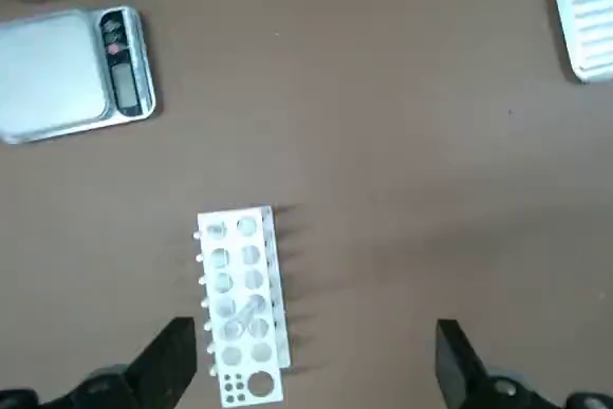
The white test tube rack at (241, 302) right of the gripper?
Nope.
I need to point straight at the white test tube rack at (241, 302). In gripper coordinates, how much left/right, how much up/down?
10.9 cm to the left and 11.4 cm down.
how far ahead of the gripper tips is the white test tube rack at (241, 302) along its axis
29.5 cm.
